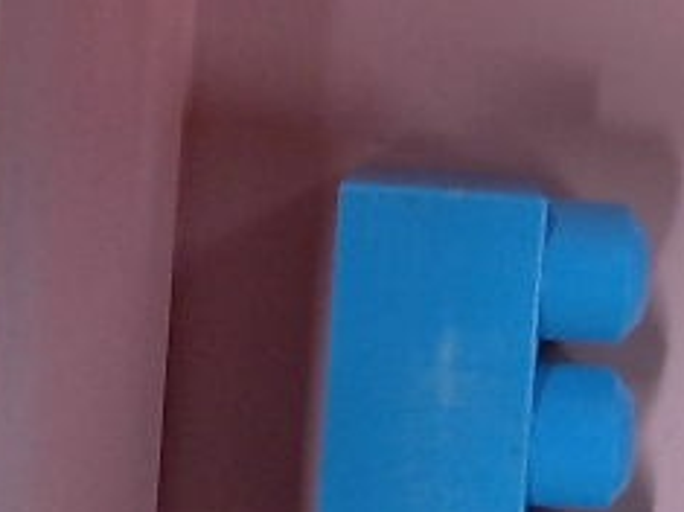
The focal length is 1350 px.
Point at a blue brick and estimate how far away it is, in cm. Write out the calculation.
Location: (455, 429)
Endpoints: (324, 434), (629, 458)
Size in the image = √((629 - 324)² + (458 - 434)²) = 306 px
Physical size ≈ 6.2 cm
Depth = focal length × physical size / size in the image = 1350 × 6.2 / 306 = 27.4 cm
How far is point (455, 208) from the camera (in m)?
0.264
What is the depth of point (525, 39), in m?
0.315
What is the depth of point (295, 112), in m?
0.311
